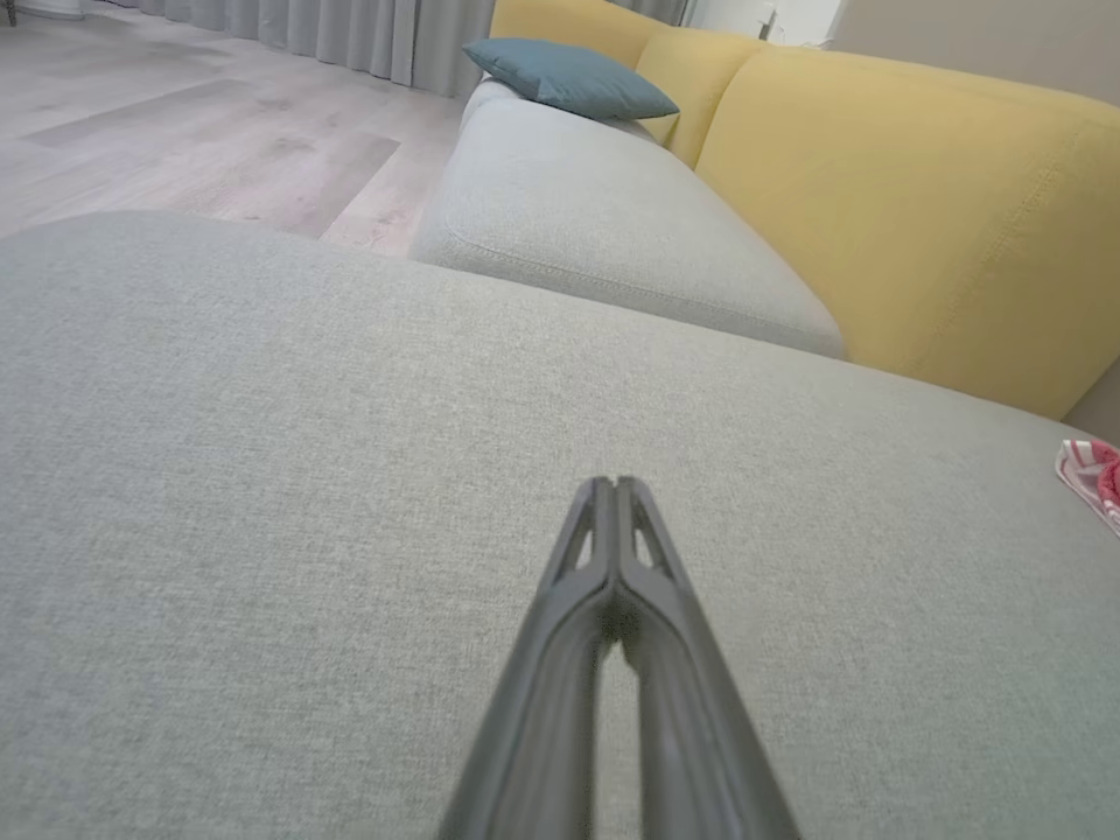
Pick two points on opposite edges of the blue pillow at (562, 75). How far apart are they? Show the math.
Physical span ≈ 66.0 cm
Edge pixels: (465, 45), (677, 111)
Span in the image = √((677 - 465)² + (111 - 45)²) = 222 px
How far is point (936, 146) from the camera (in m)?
0.720
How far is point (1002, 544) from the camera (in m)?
0.334
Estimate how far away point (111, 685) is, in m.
0.154
